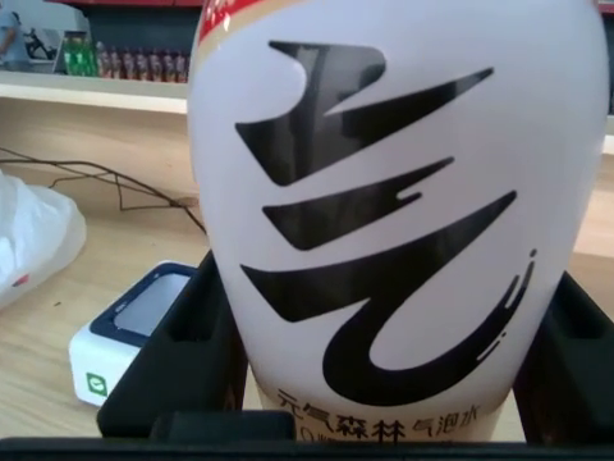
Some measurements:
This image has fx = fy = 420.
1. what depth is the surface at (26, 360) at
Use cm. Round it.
about 37 cm
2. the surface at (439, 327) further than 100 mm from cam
no
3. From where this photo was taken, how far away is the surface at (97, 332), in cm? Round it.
about 31 cm
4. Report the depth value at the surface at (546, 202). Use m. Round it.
about 0.06 m
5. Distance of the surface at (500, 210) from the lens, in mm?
about 58 mm
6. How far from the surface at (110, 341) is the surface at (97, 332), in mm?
about 15 mm
